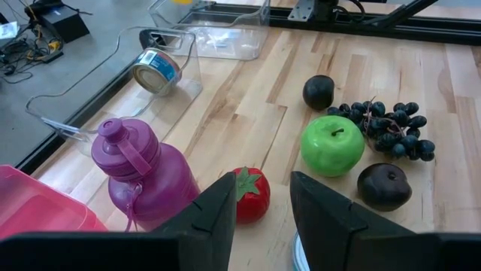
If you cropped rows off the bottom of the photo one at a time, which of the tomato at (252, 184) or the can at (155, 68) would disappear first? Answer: the tomato
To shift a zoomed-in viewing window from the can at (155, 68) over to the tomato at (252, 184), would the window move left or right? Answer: right
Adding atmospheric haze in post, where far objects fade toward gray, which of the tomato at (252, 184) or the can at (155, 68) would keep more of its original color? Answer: the tomato
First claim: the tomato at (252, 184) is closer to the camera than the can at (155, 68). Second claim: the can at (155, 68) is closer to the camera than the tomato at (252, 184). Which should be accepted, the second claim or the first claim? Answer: the first claim
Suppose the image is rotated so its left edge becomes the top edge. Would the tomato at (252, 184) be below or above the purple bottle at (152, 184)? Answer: below
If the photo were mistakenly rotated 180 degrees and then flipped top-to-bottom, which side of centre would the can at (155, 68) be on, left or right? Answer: right
